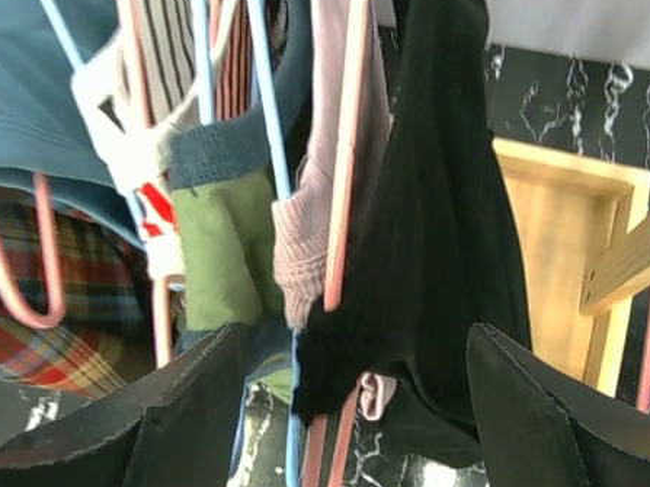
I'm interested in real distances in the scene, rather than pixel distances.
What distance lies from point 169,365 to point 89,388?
13.31 inches

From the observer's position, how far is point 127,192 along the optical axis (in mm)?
185

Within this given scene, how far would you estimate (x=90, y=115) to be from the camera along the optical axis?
21.2 centimetres

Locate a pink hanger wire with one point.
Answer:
(345, 127)

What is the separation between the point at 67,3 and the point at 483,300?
0.26 metres

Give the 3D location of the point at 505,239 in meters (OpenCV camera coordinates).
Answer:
(0.117, -0.003, 0.363)

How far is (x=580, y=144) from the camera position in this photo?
596 millimetres

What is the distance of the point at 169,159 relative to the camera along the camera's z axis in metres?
0.17

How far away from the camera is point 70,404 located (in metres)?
0.59

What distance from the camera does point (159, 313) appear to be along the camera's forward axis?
0.18 meters

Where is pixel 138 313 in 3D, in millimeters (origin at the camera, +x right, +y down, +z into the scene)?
(-156, 59, 488)

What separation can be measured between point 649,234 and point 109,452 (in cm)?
40.6

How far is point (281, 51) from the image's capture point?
0.22 metres

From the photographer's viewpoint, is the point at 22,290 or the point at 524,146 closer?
the point at 22,290

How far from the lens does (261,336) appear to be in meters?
0.18

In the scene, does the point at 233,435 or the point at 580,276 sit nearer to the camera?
the point at 233,435

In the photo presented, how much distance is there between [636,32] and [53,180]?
568 millimetres

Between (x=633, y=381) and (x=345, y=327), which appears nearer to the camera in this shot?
(x=345, y=327)
